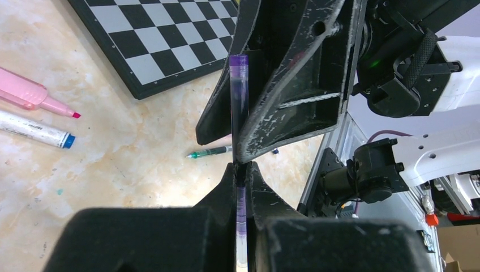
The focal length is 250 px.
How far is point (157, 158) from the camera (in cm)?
28.8
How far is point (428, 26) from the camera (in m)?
0.198
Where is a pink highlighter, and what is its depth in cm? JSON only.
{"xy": [22, 92], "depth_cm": 21.5}
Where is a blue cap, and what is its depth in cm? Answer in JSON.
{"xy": [71, 138], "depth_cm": 22.7}
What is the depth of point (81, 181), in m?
0.230
